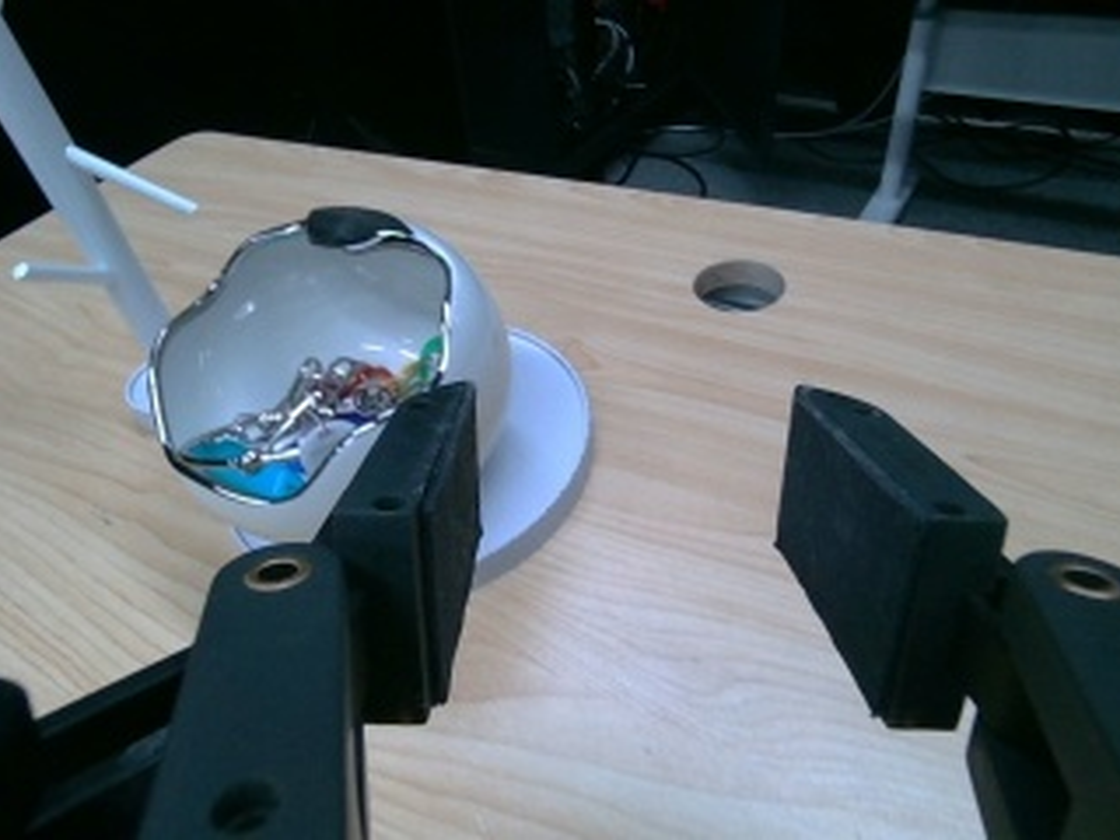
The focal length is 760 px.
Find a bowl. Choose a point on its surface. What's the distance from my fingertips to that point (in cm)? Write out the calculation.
Where the fingertips would meet: pixel (629, 464), depth ≈ 11.2 cm
Bowl: pixel (344, 320), depth ≈ 33.4 cm
Ahead = object depth - fingertip depth = 33.4 - 11.2 = 22.2 cm
Right of the fingertips ≈ -10.7 cm
Down from the fingertips ≈ -5.0 cm
Straight-line distance = √(ahead² + right² + down²) = √(22.2² + (-10.7)² + (-5.0)²) = 25.1 cm
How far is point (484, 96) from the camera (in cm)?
161.5
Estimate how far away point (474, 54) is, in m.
1.552
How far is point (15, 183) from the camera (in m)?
1.018
